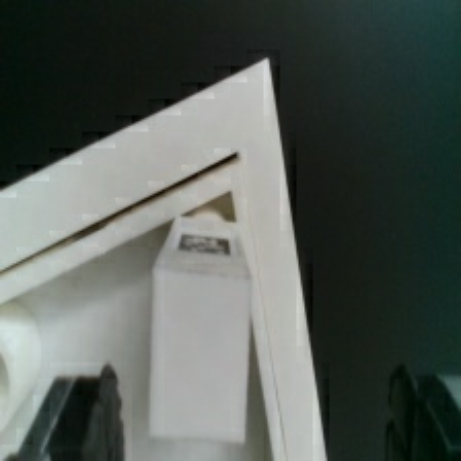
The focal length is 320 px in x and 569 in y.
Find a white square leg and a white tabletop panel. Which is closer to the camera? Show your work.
White square leg: at (200, 330), depth ≈ 9.8 cm
White tabletop panel: at (83, 278), depth ≈ 18.5 cm
Compare the depths: 9.8 < 18.5
Closer to the camera: white square leg
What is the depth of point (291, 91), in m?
0.185
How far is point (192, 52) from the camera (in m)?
0.180
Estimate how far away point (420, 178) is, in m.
0.194
